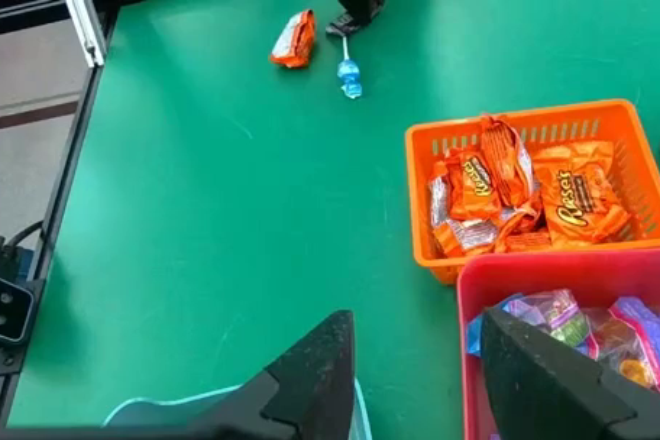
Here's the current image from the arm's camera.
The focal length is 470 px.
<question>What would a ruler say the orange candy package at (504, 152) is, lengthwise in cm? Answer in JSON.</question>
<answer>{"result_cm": 6.3}</answer>
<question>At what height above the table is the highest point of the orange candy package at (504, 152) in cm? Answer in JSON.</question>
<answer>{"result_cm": 6.1}</answer>
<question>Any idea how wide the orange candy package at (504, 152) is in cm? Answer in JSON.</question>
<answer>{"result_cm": 2.5}</answer>
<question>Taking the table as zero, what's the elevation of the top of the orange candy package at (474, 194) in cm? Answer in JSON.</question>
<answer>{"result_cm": 4.5}</answer>
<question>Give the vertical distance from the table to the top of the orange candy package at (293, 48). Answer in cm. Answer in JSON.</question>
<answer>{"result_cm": 2.5}</answer>
